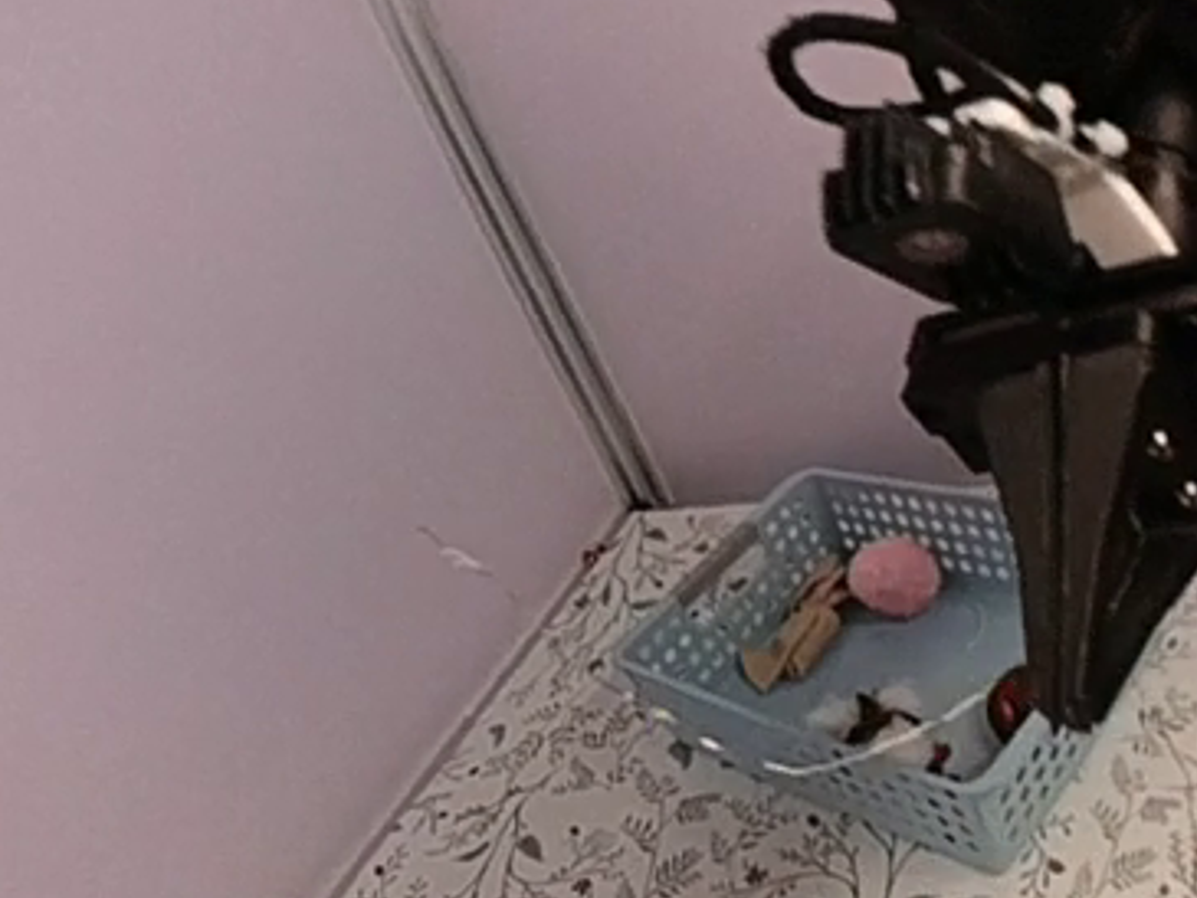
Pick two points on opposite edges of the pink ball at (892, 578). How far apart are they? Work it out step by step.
Real span: about 5.9 cm
Edges: (851, 578), (939, 578)
Span in pixels = 939 - 851 = 88 px
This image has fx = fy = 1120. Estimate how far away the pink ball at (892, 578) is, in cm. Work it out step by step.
Distance from the camera = focal length * real span / span in pixels = 1120 * 5.9 / 88 = 75.1 cm
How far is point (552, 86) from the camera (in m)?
0.882
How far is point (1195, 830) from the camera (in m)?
0.481
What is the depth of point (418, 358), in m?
0.886
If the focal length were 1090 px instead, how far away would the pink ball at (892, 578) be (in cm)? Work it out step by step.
Distance from the camera = focal length * real span / span in pixels = 1090 * 5.9 / 88 = 73.1 cm
